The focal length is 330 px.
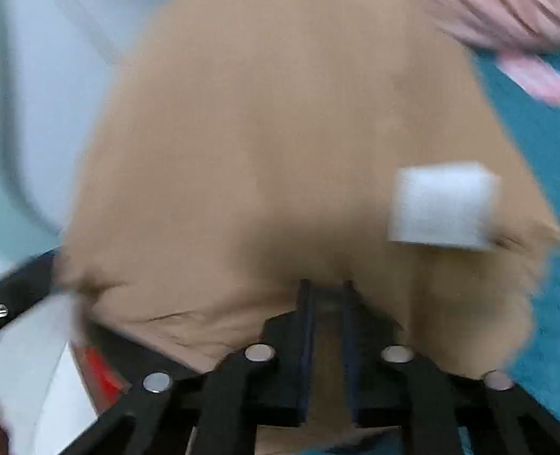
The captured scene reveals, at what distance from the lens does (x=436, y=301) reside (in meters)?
0.11

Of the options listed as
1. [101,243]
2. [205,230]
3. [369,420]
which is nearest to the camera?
[369,420]

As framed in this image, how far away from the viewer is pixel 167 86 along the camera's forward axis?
0.15m

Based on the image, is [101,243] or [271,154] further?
[101,243]

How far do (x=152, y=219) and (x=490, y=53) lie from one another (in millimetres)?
415

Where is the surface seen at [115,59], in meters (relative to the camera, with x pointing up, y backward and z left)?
(0.325, -0.543, 0.340)

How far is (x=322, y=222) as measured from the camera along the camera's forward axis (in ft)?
0.39

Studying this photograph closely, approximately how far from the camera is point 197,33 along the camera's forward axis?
0.14 meters

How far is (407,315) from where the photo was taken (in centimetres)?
11.1

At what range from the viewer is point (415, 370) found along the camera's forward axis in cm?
6.7

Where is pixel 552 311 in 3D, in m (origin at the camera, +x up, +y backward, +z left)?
(-0.065, -0.173, -0.191)

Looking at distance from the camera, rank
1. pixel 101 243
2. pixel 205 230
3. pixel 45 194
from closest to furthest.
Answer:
pixel 205 230 → pixel 101 243 → pixel 45 194

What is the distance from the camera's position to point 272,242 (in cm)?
12.6

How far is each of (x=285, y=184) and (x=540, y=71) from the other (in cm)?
36.0

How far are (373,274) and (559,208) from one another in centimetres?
21.5

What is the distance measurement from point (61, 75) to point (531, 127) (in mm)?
730

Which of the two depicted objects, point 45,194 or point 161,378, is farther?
point 45,194

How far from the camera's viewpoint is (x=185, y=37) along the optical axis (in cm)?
14.6

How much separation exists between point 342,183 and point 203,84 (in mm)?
79

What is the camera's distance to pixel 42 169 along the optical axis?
0.50 metres

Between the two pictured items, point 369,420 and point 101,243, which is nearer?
point 369,420

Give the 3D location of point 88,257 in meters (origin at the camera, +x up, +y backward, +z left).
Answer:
(-0.018, -0.165, 0.109)

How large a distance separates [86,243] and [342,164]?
5.74 inches
